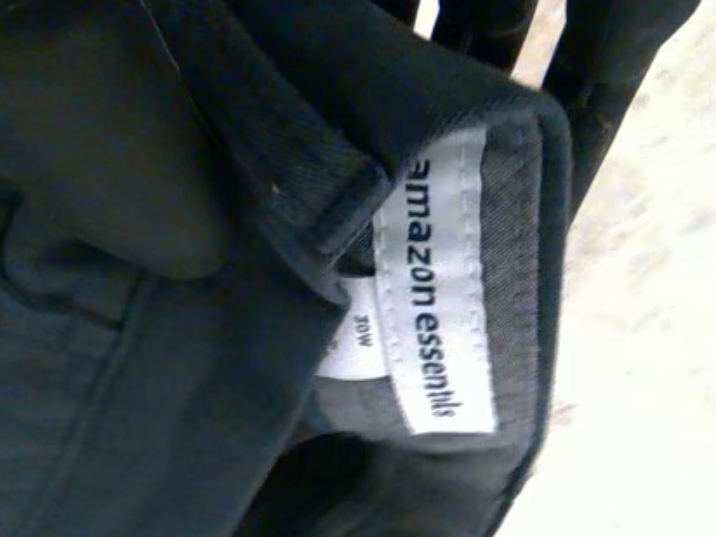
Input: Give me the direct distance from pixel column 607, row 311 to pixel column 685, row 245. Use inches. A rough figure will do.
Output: 3
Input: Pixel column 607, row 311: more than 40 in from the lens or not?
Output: no
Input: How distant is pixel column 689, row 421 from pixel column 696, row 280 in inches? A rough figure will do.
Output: 5
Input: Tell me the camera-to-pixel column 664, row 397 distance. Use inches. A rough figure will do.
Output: 26
